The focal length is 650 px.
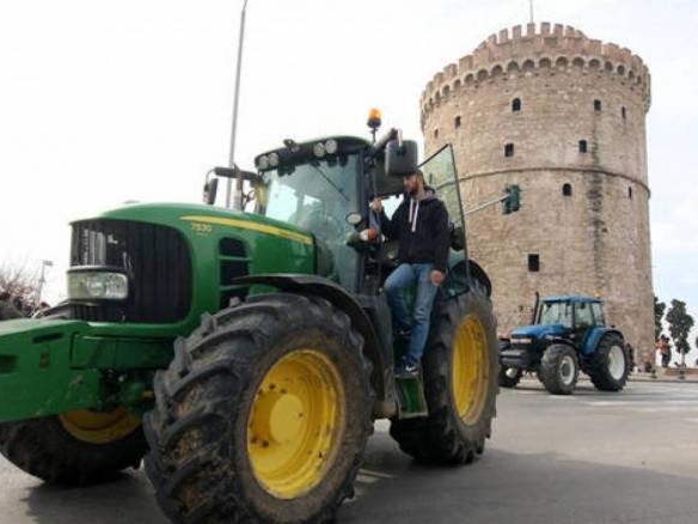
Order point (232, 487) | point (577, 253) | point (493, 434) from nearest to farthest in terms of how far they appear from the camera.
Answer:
point (232, 487) → point (493, 434) → point (577, 253)

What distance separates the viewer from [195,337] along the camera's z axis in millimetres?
3336

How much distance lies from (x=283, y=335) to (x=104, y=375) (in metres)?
1.15

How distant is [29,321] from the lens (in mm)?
3769

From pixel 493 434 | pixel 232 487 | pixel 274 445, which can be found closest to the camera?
pixel 232 487

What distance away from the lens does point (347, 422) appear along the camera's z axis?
3.83 m

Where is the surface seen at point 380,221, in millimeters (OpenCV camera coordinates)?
(258, -325, 5311)

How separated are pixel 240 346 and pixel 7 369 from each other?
3.96ft

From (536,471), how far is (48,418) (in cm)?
382

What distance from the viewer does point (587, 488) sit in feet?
15.9

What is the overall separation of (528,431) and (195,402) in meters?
6.09

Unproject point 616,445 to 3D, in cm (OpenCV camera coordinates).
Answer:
(294, 202, 710)

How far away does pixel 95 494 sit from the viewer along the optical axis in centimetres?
447

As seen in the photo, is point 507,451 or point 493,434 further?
point 493,434

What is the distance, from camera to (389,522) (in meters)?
3.90

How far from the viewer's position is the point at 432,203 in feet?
16.8

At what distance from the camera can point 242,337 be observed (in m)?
3.29

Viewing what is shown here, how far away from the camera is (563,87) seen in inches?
1486

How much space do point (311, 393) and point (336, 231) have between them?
1.61m

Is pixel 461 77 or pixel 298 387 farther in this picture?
pixel 461 77

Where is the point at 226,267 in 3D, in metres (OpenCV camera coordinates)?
(-0.76, 0.03, 4.10)

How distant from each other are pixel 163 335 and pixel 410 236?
7.02 feet

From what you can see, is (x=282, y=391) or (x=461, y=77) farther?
(x=461, y=77)
